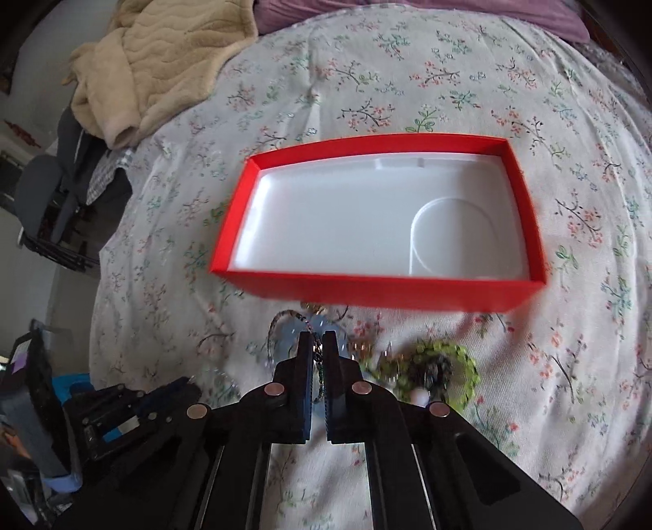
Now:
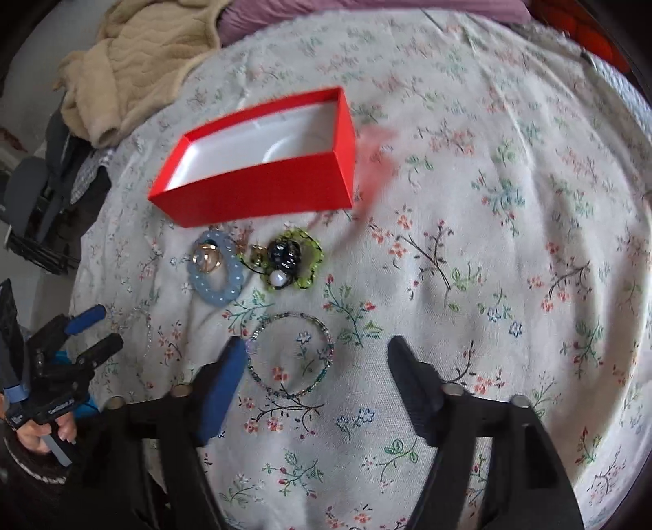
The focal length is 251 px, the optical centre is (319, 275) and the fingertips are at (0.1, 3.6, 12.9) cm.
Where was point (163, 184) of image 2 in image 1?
[230, 245]
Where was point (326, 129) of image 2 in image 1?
[488, 199]
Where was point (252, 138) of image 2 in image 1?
[369, 180]
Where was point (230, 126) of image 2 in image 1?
[328, 159]
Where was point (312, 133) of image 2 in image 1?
[471, 202]
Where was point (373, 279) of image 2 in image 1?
[522, 400]
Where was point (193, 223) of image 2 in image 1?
[276, 296]
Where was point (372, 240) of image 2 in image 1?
[529, 361]
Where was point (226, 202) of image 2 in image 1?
[344, 292]
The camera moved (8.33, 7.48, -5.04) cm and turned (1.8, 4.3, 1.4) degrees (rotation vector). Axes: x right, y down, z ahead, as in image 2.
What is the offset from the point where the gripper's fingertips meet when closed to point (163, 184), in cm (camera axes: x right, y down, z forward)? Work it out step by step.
Match in image 1: (230, 245)
Lens distortion: too large to triangulate
Depth ≈ 19.9 cm
Right of the camera ≈ -15.2 cm
Down from the camera ≈ -9.0 cm
From the fingertips = (right, down, depth) - fingertips = (-15.2, -9.0, 19.9) - (0.1, 3.6, 12.9) = (-15.3, -12.6, 7.0) cm
Between the fingers? no
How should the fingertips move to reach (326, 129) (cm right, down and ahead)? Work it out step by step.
Match in image 1: (488, 199)
Lens distortion: too large to triangulate
Depth ≈ 17.2 cm
Right of the camera ≈ 0.6 cm
Down from the camera ≈ -11.4 cm
From the fingertips = (right, down, depth) - fingertips = (0.6, -11.4, 17.2) - (0.1, 3.6, 12.9) = (0.5, -15.0, 4.3) cm
Between the fingers? no
